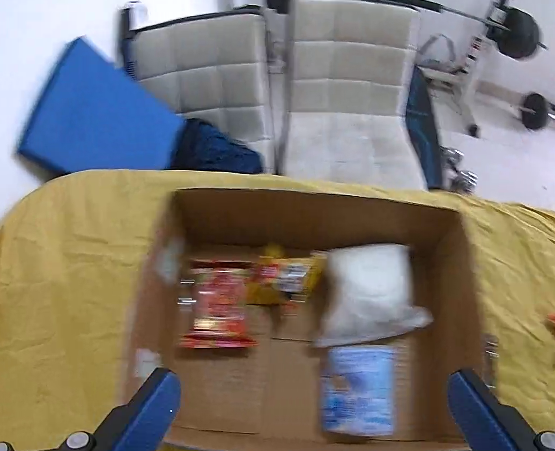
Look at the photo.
The distance from the camera to the yellow cloth at x=58, y=285 comes out to 40.5 centimeters.
From the viewpoint, the yellow panda packet at x=286, y=279 is farther than the blue-white tissue pack at x=360, y=386 by approximately 6.1 centimeters.
In terms of distance to the camera, between the blue mat at x=94, y=113 and the red packet at x=216, y=306 the larger belongs to the blue mat.
Of point x=313, y=229 and the white soft bag at x=371, y=290, the more distant from the viewpoint is point x=313, y=229.
In camera coordinates, the open cardboard box at x=467, y=285 has a depth of 29.6 centimeters.
The camera sees point x=516, y=291 at a depth of 38.0 centimeters.
Point x=254, y=328 appears at a camera distance of 37.1 centimeters.
